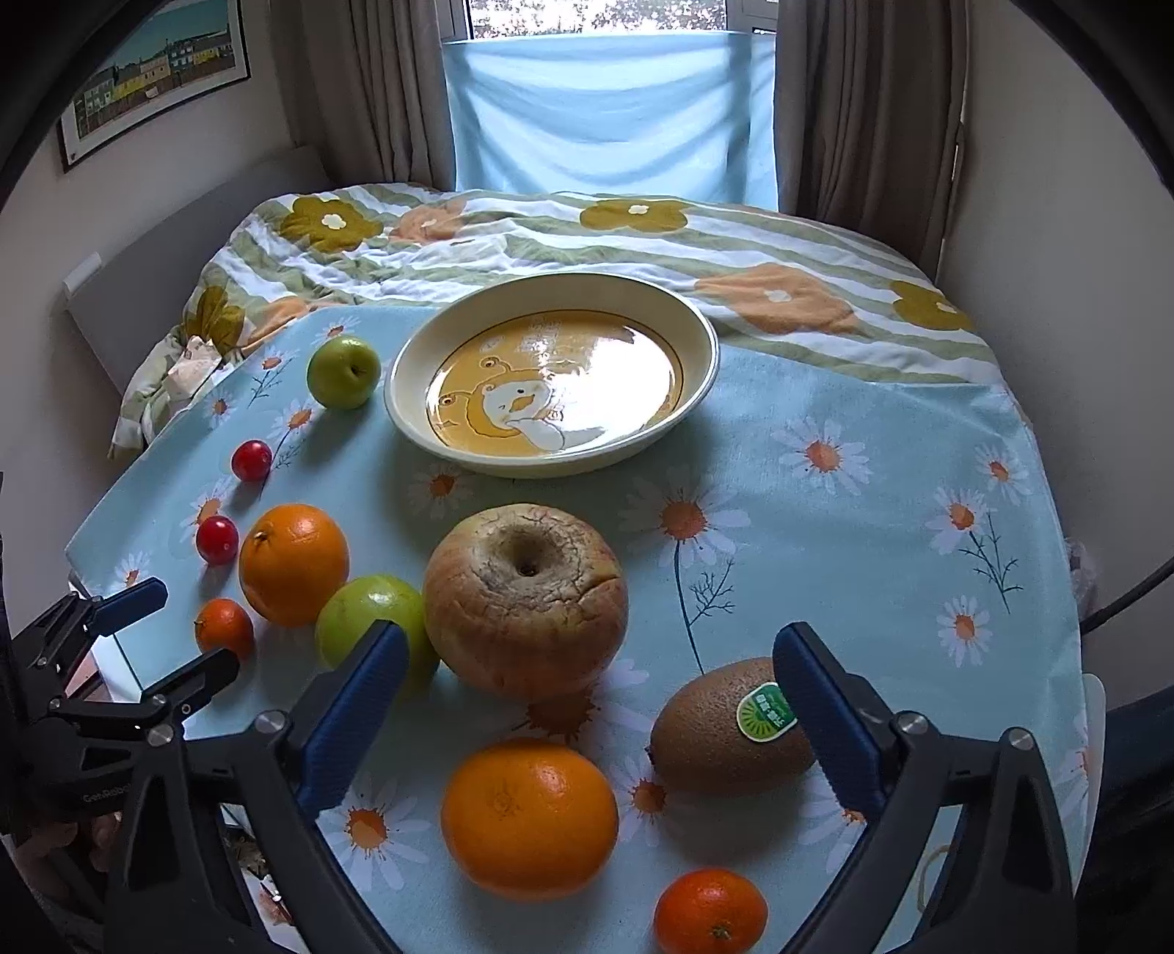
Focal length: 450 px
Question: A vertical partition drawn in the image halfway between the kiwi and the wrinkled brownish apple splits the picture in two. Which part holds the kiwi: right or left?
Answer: right

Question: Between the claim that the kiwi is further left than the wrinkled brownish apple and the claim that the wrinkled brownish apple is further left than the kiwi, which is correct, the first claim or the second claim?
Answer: the second claim

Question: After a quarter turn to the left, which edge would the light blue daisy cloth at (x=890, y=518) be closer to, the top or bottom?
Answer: top

